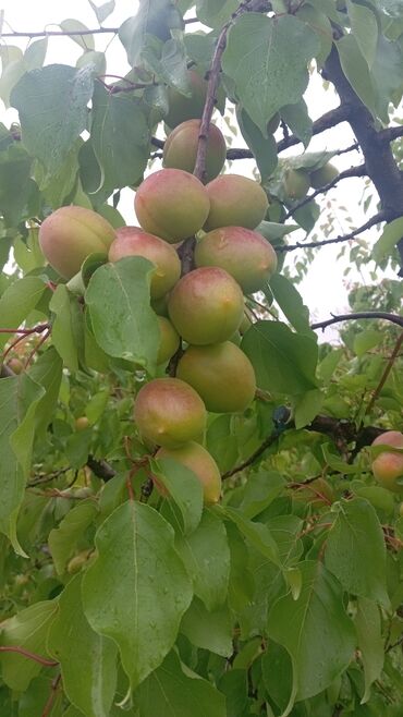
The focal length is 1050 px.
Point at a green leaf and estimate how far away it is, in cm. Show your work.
Location: (142, 580)
Opposite edges: (131, 501), (142, 680)
Span in the image = sqrt((142 - 131)^2 + (680 - 501)^2) = 179 px
Actual span ≈ 8.4 cm
Depth = focal length * actual span / span in the image = 1050 * 8.4 / 179 = 49.3 cm
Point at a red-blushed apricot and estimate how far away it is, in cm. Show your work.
Location: (239, 255)
Opposite edges: (202, 239), (273, 271)
Span in the image = sqrt((273 - 202)^2 + (271 - 239)^2) = 78 px
Actual span ≈ 4.6 cm
Depth = focal length * actual span / span in the image = 1050 * 4.6 / 78 = 61.9 cm
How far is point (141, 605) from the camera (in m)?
0.488
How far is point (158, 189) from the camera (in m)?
0.610
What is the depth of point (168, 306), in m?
0.599
